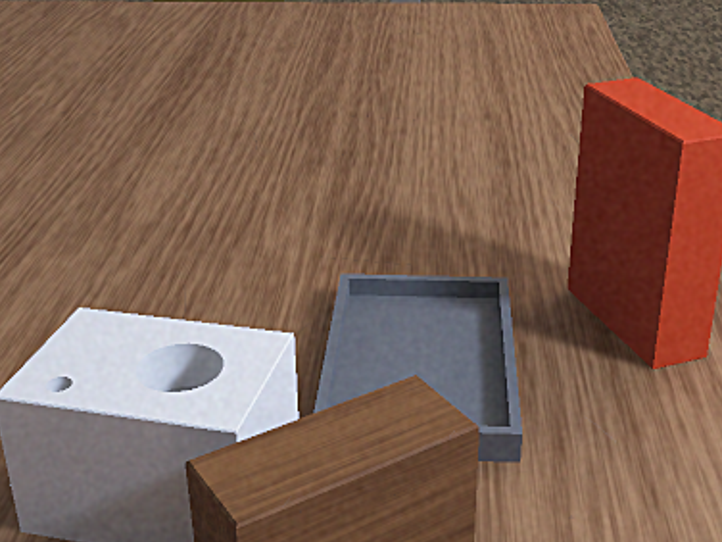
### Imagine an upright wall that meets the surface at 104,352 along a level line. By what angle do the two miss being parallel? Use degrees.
90°.

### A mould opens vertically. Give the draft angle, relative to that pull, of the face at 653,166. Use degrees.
0°.

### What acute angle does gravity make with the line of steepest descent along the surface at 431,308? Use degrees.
90°.

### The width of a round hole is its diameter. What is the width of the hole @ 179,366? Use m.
0.03 metres.

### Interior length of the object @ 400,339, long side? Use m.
0.10 metres.

